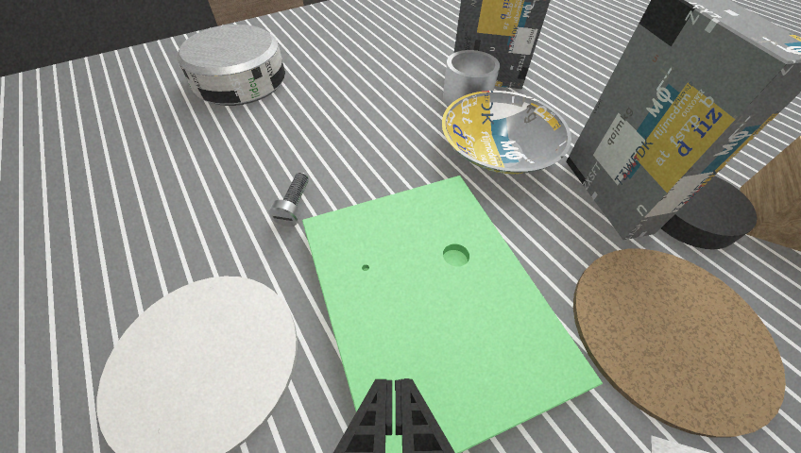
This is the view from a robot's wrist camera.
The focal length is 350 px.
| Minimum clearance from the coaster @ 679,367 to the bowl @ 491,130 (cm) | 7 cm |
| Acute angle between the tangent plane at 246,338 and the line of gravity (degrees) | 90° |
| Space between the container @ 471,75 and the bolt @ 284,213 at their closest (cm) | 15 cm |
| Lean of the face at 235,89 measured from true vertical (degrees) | 0° |
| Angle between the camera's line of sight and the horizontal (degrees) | 53° |
